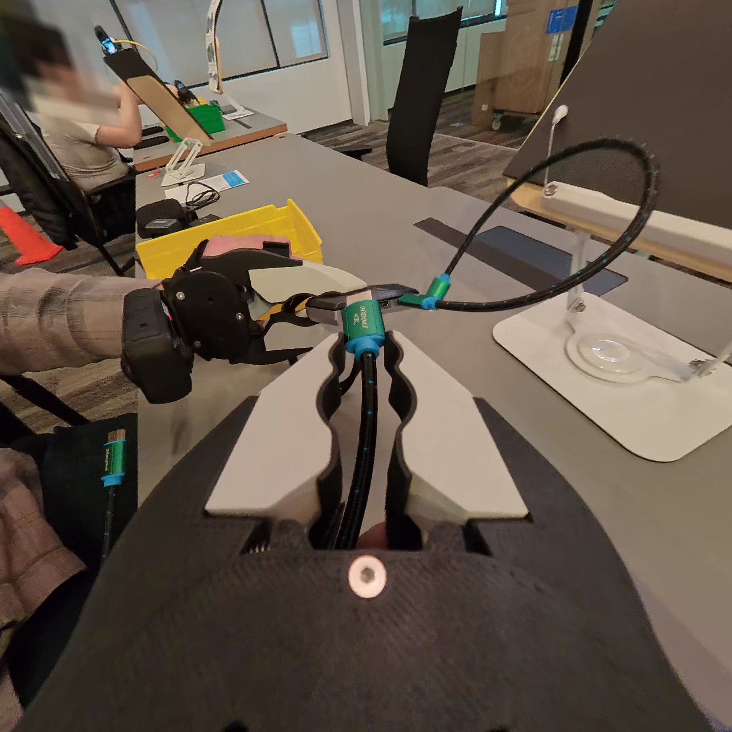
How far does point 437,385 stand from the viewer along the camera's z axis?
0.099 metres

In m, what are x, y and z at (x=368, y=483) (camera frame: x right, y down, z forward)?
(0.001, 0.041, 0.106)

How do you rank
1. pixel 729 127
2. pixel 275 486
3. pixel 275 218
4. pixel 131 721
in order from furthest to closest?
pixel 275 218 > pixel 729 127 > pixel 275 486 > pixel 131 721

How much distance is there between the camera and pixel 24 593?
0.271 metres

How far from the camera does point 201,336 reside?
0.244 meters

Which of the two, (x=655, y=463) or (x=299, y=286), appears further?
(x=655, y=463)

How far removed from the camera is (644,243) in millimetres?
239

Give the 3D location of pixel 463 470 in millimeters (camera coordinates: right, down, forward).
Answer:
(23, 25, 72)

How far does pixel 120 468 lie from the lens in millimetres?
292

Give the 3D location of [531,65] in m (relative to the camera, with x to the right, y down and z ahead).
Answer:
(1.489, -2.715, 2.788)

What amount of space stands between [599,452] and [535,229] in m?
0.462

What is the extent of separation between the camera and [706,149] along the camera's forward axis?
0.723ft

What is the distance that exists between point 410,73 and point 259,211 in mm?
1055

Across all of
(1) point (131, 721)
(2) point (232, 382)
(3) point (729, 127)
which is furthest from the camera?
(2) point (232, 382)

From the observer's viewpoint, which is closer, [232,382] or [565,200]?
[565,200]

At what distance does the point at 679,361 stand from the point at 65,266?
371.1 centimetres

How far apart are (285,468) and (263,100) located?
18.068ft

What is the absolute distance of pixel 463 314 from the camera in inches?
17.73

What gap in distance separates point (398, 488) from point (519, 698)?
3.9cm

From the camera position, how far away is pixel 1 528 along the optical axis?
287 millimetres

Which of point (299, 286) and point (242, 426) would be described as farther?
point (299, 286)

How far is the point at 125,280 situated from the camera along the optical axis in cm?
32.0

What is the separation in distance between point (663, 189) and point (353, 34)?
17.971 feet
